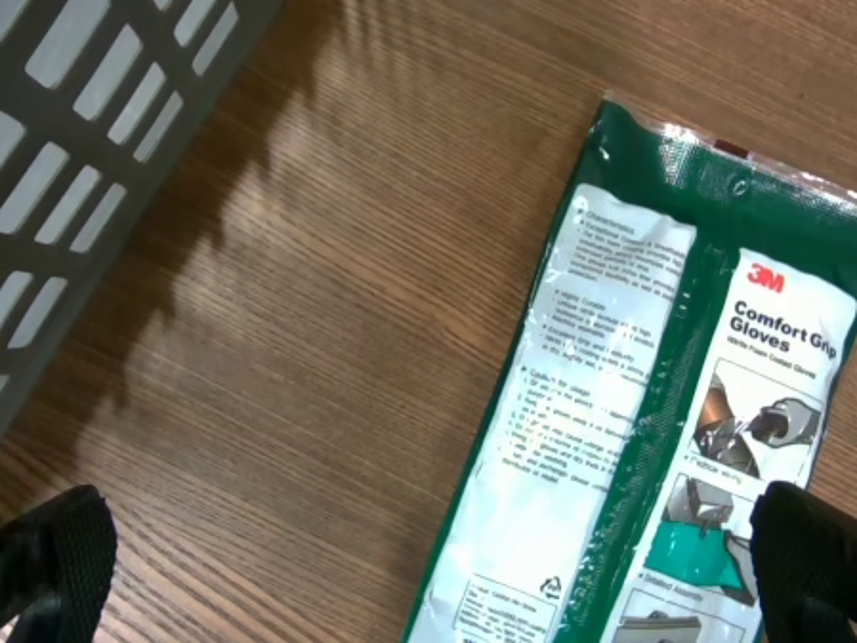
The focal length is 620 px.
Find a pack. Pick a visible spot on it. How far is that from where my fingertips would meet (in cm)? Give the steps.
Where the fingertips would meet: at (431, 520), depth ≈ 9.5 cm
Pack: at (684, 395), depth ≈ 23.9 cm
Ahead = object depth - fingertip depth = 23.9 - 9.5 = 14.4 cm
Right of the fingertips ≈ 9.6 cm
Down from the fingertips ≈ 0.3 cm
Straight-line distance = sqrt(ahead^2 + right^2 + down^2) = sqrt(14.4^2 + 9.6^2 + 0.3^2) = 17.3 cm
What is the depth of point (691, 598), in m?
0.237
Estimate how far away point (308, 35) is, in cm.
26.7
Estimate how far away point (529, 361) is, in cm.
24.0
